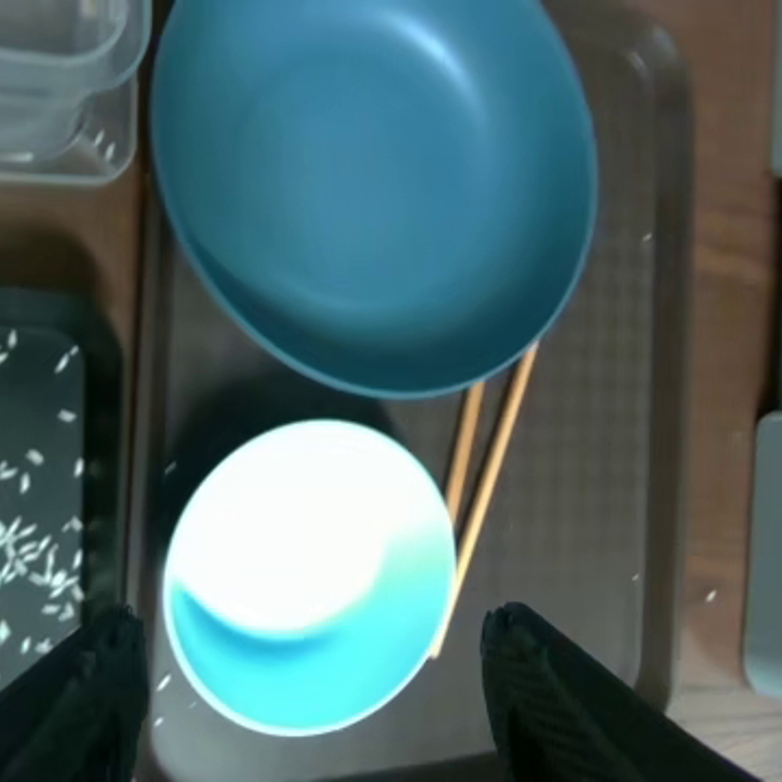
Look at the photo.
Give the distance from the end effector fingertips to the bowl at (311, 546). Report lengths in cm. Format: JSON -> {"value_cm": 22.6}
